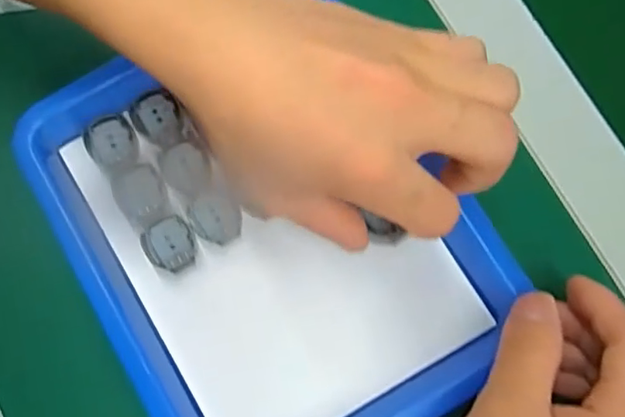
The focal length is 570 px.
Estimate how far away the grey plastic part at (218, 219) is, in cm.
27.7
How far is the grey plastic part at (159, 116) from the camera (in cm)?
28.7
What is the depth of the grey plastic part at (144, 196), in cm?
27.9
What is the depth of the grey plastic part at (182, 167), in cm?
28.1
